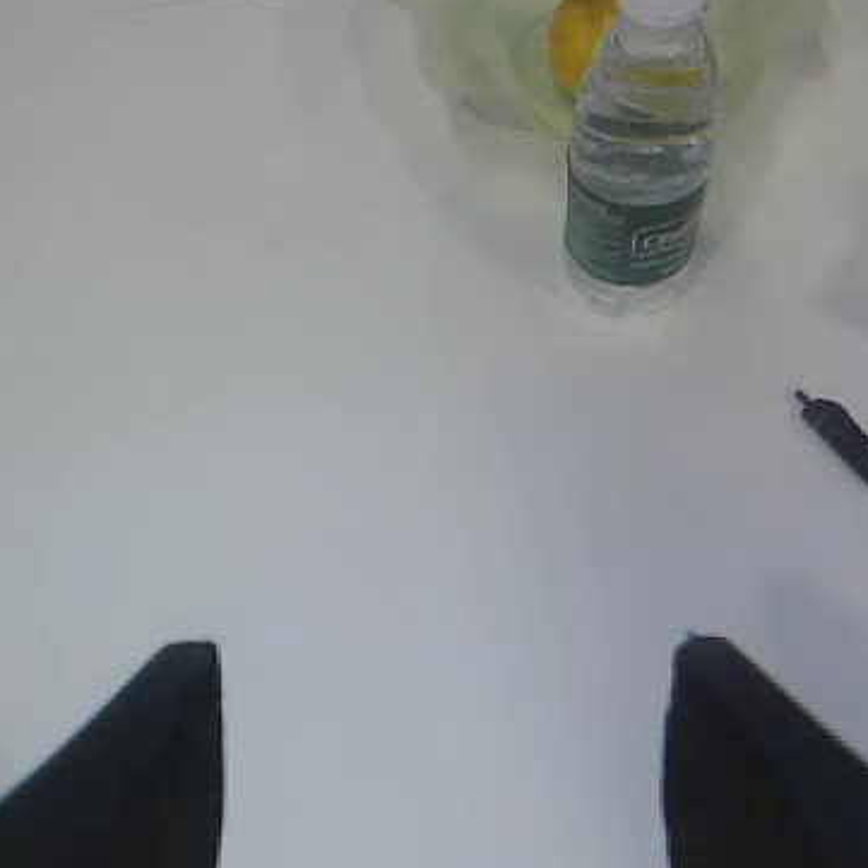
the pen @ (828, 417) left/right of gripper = right
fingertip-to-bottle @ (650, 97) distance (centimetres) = 37.1
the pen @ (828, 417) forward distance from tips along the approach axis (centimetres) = 37.6
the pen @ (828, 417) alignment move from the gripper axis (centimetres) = right 17.1, down 11.2
